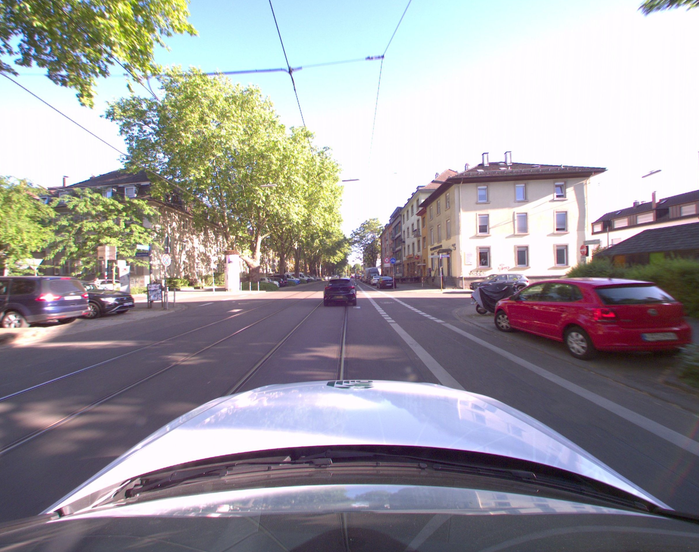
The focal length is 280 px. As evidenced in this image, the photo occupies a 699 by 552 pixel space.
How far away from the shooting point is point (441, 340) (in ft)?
21.8

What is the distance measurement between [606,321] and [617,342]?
350mm

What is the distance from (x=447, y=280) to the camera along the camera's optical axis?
26666mm

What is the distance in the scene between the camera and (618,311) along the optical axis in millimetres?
4784

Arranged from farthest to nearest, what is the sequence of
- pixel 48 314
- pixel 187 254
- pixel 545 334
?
pixel 187 254 > pixel 48 314 > pixel 545 334

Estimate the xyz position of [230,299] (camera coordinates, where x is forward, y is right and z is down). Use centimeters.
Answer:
(1970, -840, 165)

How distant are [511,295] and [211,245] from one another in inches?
1870

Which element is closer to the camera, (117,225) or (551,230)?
(551,230)

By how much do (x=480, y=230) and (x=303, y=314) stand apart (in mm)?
20783

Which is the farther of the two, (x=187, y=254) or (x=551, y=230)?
(x=187, y=254)

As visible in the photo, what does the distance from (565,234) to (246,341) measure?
28705 mm

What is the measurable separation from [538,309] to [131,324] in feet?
41.6

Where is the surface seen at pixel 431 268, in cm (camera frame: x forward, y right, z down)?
(3383, 984, -93)

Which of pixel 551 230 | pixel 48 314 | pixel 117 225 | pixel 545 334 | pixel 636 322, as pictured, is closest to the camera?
pixel 636 322

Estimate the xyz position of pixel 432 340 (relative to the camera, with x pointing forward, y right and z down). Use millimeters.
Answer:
(6699, 1951, 1497)

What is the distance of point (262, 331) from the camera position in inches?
317

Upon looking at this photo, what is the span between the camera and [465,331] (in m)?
7.71

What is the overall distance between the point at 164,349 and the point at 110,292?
29.7ft

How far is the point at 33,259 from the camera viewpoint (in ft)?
59.7

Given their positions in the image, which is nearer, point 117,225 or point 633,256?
point 633,256

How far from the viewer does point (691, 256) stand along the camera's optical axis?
352 inches

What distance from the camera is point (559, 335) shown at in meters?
5.63

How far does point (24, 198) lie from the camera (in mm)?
15441
